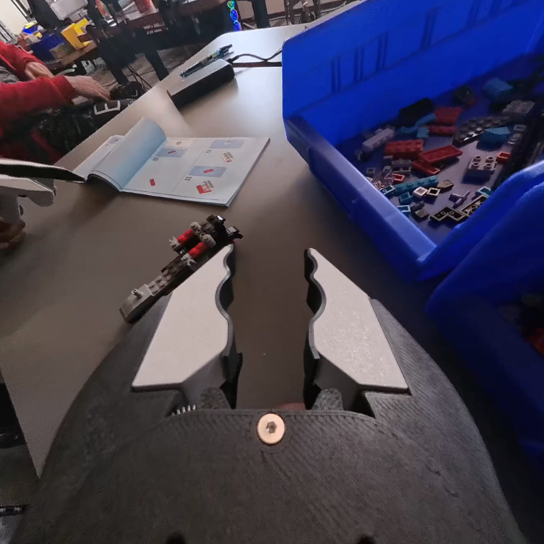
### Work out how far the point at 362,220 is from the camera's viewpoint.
I'd estimate 0.163 m.

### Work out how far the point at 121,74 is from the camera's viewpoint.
I'd estimate 1.985 m.

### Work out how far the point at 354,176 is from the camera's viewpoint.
I'd estimate 0.162 m.

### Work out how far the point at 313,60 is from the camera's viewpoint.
I'd estimate 0.201 m.

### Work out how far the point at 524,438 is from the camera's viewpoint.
I'd estimate 0.096 m.

